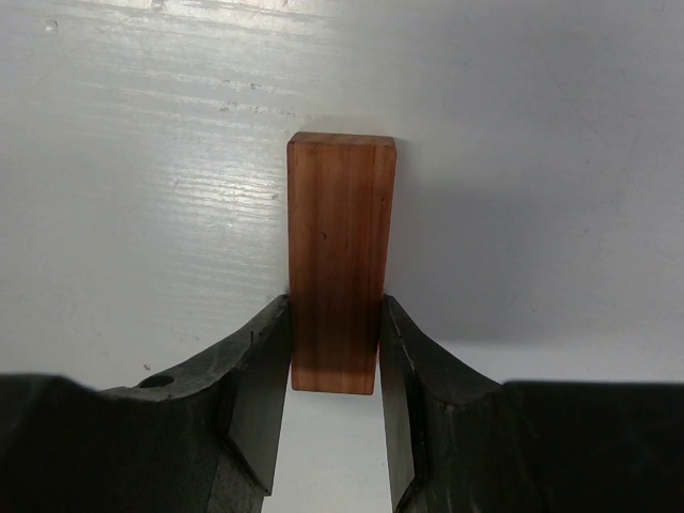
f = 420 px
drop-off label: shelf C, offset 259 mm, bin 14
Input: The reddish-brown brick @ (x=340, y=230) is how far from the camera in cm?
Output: 12.2 cm.
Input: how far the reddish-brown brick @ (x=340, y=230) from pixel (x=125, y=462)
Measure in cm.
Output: 8.4 cm.
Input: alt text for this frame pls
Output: A reddish-brown wooden block between two dark gripper jaws over a pale, scuffed surface.
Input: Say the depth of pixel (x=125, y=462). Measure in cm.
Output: 4.7 cm.
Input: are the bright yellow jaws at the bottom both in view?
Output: Both jaws are in view, but they're black or dark grey, not yellow.
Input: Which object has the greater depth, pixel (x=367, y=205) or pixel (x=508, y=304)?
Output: Pixel (x=508, y=304).
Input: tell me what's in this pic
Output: It shows a rectangular reddish-brown wooden block with a dark gripper jaw on each side, above a whitish, scratched surface.
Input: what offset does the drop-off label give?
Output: 259 mm
